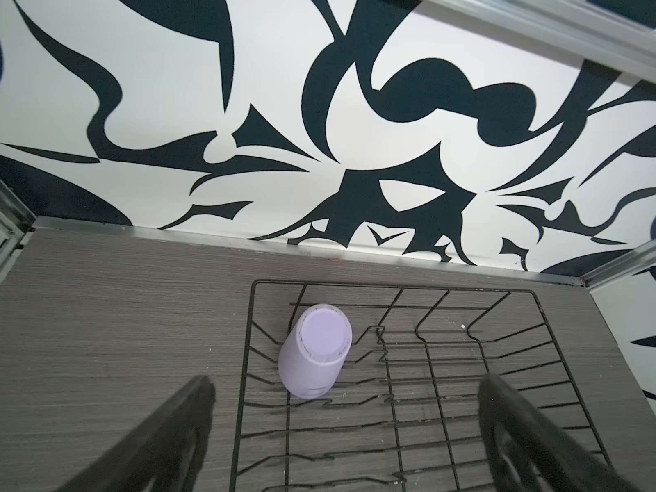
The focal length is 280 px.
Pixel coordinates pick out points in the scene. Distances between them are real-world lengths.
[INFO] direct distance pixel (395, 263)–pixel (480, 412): 49.3 centimeters.
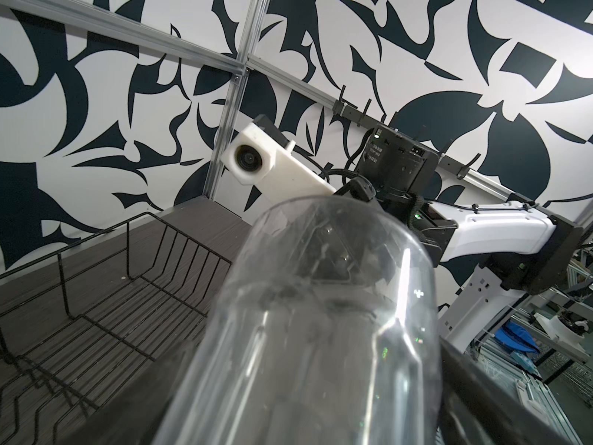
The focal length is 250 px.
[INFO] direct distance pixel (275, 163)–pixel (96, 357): 42.9 centimeters.
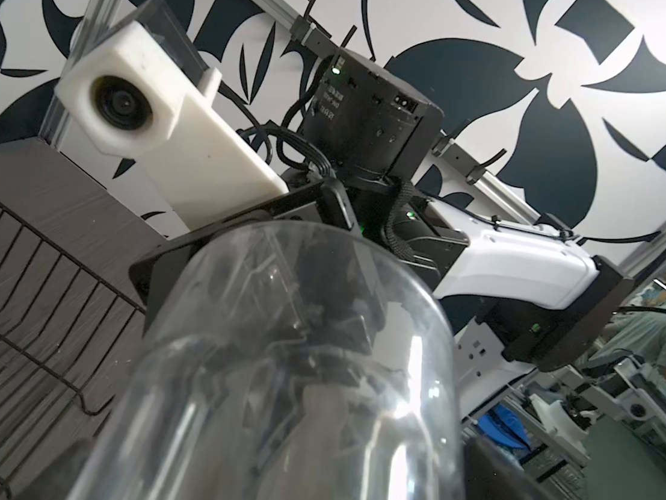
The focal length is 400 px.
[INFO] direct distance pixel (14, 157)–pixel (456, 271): 75.3 centimeters.
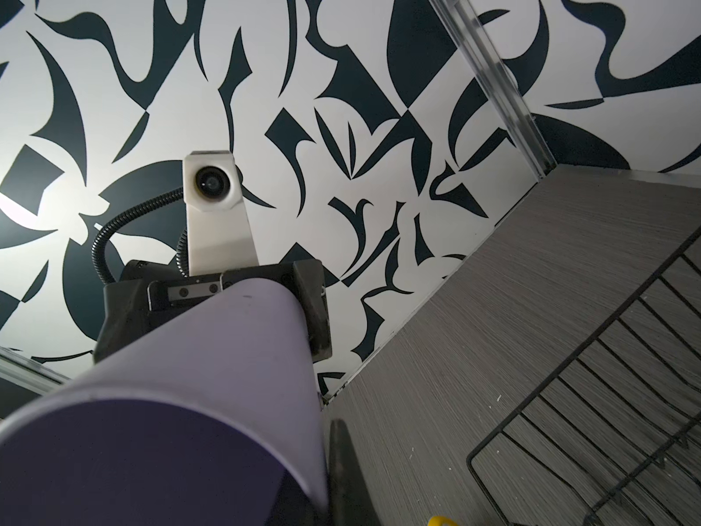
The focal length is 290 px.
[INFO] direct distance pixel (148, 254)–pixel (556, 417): 67.9 centimeters.
